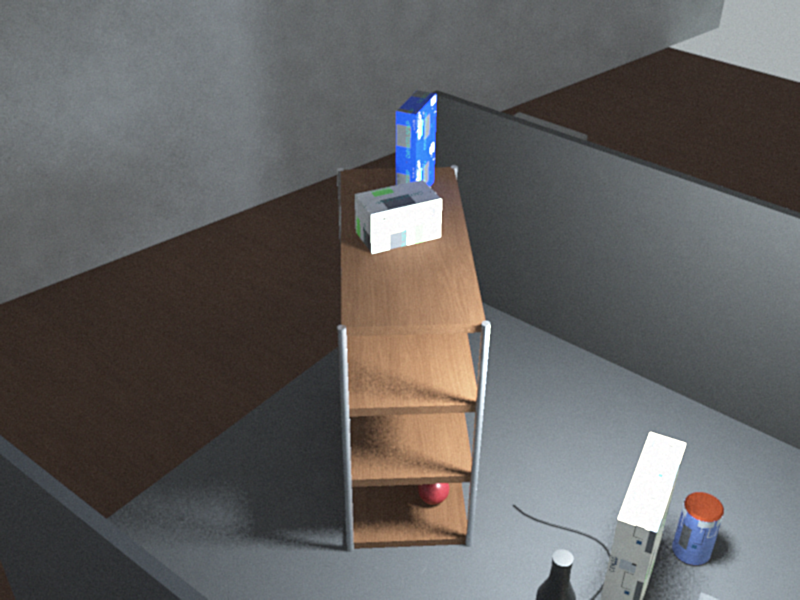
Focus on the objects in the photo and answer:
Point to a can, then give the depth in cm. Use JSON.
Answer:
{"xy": [697, 528], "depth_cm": 160.1}

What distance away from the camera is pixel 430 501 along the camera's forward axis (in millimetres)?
1716

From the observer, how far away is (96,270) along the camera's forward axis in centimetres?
392.7

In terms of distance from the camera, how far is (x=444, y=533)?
1690 millimetres

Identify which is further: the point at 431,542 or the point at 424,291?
the point at 431,542

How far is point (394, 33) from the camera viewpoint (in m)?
4.388

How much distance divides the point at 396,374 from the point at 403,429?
166mm

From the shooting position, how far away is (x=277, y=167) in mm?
4318

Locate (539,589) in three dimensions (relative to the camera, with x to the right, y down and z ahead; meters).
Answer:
(0.211, 0.438, 1.442)

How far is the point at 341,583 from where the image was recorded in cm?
162.5

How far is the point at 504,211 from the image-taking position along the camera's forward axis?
6.826 ft

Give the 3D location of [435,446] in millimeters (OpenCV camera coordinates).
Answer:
(61, 252, 1637)

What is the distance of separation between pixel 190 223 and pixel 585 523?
2.824 meters

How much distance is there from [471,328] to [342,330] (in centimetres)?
18.9

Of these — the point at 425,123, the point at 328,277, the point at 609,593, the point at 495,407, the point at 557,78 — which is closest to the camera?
the point at 609,593

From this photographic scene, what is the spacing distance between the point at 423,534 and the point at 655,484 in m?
0.449

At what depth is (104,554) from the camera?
1213 millimetres

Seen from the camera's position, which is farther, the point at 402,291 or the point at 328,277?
the point at 328,277

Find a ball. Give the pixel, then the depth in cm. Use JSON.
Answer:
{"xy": [433, 492], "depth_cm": 170.8}
